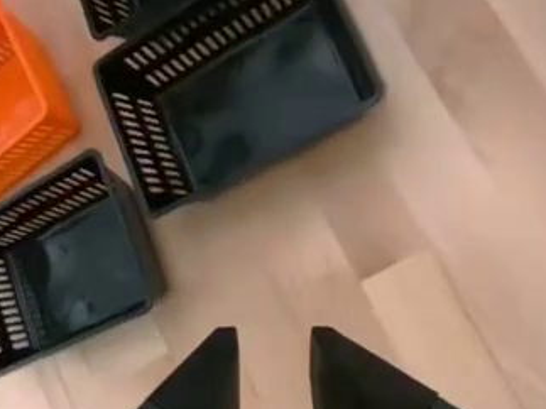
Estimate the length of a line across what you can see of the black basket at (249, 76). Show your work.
Real span ~ 16.0 cm
Edge pixels: (117, 136), (348, 20)
Apparent span = sqrt((348 - 117)**2 + (136 - 20)**2) = 258 px
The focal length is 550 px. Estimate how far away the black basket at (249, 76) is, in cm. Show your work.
Depth = focal length * real span / apparent span = 550 * 16.0 / 258 = 34.1 cm
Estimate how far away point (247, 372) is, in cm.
37.8
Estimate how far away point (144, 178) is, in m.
0.35
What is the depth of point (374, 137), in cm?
34.7
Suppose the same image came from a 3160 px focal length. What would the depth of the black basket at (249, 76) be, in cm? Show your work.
Depth = focal length * real span / apparent span = 3160 * 16.0 / 258 = 196.0 cm
